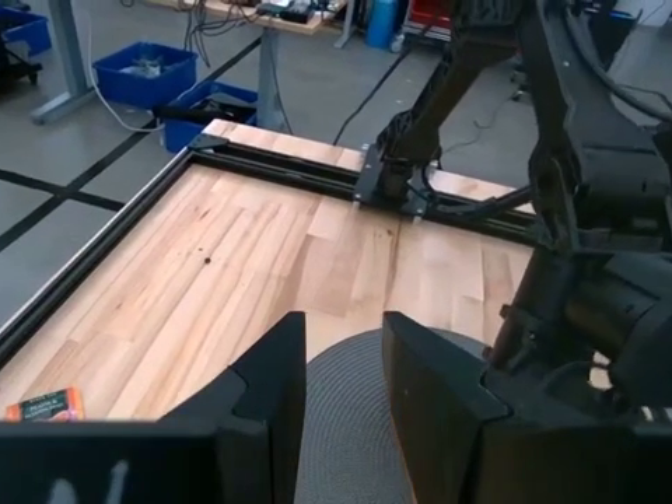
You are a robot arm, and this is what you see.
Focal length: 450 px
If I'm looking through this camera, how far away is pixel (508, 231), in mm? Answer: Roughly 787 millimetres.
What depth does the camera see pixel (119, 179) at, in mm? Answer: Roughly 2159 millimetres.
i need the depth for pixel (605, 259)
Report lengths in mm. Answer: Roughly 300 millimetres.
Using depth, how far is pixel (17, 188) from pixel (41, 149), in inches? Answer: Roughly 14.4 inches.
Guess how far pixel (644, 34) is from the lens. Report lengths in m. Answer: Roughly 4.589 metres.
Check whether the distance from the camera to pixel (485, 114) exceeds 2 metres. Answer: Yep.
